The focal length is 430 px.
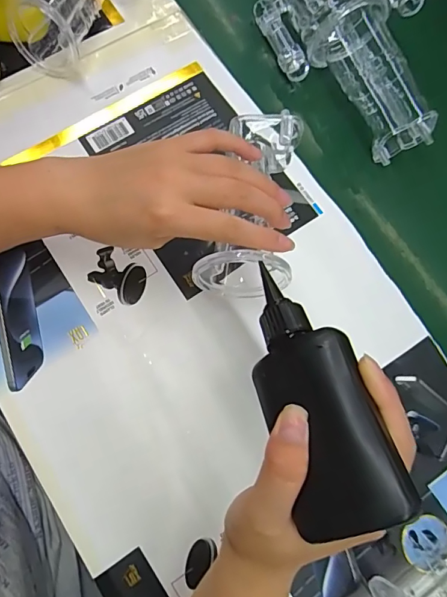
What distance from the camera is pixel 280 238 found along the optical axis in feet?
0.926

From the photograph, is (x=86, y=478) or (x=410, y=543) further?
(x=410, y=543)

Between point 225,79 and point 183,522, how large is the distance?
15.91 inches

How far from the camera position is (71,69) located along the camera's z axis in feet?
1.281

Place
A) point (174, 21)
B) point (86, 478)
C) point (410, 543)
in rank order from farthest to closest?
point (174, 21) > point (410, 543) > point (86, 478)

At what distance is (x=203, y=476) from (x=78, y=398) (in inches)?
4.57

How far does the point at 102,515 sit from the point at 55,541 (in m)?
0.130

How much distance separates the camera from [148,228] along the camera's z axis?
0.880ft

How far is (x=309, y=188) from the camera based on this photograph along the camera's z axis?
408 millimetres

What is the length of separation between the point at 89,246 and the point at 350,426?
0.854 feet

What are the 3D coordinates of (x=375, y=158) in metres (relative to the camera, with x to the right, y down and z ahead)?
(0.141, -0.134, 0.440)

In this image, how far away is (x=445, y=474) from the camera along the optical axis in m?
0.384

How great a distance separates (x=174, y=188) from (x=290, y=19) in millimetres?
303

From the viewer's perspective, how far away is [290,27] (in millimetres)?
453

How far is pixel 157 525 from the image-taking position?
0.328 meters

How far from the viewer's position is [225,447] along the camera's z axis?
342 mm

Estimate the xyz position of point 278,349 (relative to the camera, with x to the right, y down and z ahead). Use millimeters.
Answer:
(26, 27, 236)

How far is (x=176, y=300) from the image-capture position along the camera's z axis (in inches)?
14.51

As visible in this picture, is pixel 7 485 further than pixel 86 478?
Yes

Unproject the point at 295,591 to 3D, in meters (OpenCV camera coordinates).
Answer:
(0.051, 0.223, 0.342)

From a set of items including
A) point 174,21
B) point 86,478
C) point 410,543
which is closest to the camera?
point 86,478

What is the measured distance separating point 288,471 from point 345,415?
0.036 metres
